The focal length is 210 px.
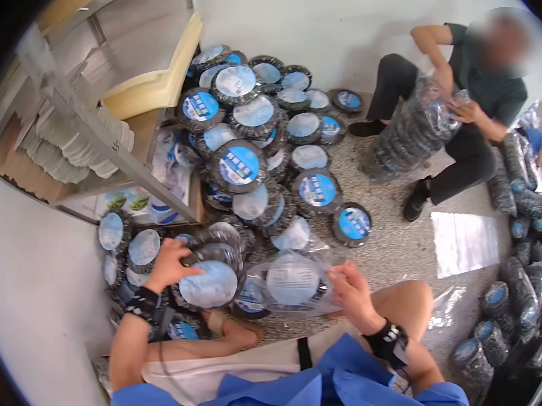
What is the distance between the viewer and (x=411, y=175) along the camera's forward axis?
971 millimetres

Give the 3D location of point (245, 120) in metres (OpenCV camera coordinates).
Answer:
(-0.097, -0.309, 0.733)

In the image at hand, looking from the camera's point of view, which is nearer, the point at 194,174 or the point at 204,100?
the point at 204,100

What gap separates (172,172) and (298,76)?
0.82 m

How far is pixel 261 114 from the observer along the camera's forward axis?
0.74 meters

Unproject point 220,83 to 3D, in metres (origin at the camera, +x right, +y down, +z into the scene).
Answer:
(-0.197, -0.456, 0.683)

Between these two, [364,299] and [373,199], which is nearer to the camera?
[364,299]

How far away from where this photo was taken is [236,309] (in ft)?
2.39

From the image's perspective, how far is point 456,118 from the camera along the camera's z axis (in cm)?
44.5

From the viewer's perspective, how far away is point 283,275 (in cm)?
57.4

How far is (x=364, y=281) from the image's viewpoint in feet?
1.10

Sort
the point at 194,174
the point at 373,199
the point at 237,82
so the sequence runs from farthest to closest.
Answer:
the point at 373,199 → the point at 194,174 → the point at 237,82

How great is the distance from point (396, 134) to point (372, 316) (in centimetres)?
68.2

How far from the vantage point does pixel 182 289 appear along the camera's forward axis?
0.45 metres

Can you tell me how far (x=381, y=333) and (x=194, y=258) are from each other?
42.6 centimetres

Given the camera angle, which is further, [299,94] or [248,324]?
[299,94]

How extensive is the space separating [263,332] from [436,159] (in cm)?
139.3

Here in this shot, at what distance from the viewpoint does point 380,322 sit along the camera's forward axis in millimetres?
293

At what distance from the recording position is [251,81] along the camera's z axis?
69.8cm

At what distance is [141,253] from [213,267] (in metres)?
0.37

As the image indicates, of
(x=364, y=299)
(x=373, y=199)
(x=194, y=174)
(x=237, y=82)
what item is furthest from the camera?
(x=373, y=199)

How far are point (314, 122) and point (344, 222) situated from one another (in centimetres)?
48.5

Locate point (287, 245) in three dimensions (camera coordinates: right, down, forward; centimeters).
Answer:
(6.1, 16.1, 77.6)
